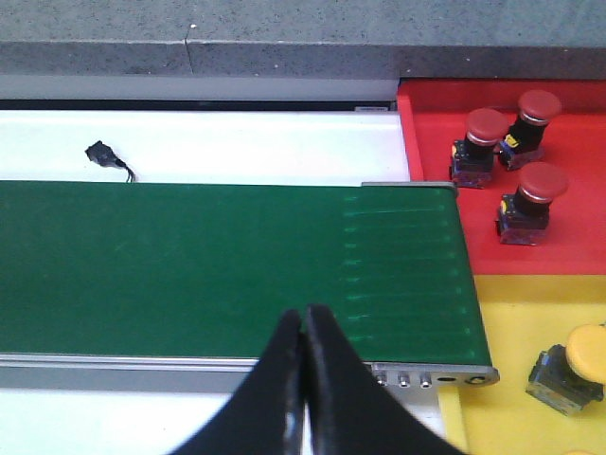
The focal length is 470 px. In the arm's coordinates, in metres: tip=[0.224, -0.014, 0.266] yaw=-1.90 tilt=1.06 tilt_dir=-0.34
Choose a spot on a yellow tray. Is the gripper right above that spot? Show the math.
Yellow tray: pixel (510, 397)
Spot straight below the gripper: below the picture
Error right in the picture ≈ 0.152 m
Error up in the picture ≈ 0.073 m
Picture right, in the arm's axes = (cos(yaw), sin(yaw)) = (cos(-1.90), sin(-1.90)) = (-0.323, -0.946)
Picture up, in the arm's axes = (-sin(yaw), cos(yaw)) = (0.946, -0.323)
Move = error right × picture right + error up × picture up = 0.152 × (-0.323, -0.946) + 0.073 × (0.946, -0.323) = (0.020, -0.167) m
Target = tip + move = (0.224, -0.014) + (0.020, -0.167) = (0.244, -0.181) m
Length of the move = √(0.020² + (-0.167)²) = 0.168 m
Lined up (within 0.02 m)? 0.168 ≥ 0.02, so no
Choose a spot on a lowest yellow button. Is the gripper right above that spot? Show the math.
Lowest yellow button: pixel (571, 368)
Spot straight below the gripper: below the picture
Error right in the picture ≈ 0.166 m
Error up in the picture ≈ 0.067 m
Picture right, in the arm's axes = (cos(yaw), sin(yaw)) = (cos(-1.90), sin(-1.90)) = (-0.323, -0.946)
Picture up, in the arm's axes = (-sin(yaw), cos(yaw)) = (0.946, -0.323)
Move = error right × picture right + error up × picture up = 0.166 × (-0.323, -0.946) + 0.067 × (0.946, -0.323) = (0.010, -0.179) m
Target = tip + move = (0.224, -0.014) + (0.010, -0.179) = (0.234, -0.193) m
Length of the move = √(0.010² + (-0.179)²) = 0.179 m
Lined up (within 0.02 m)? 0.179 ≥ 0.02, so no
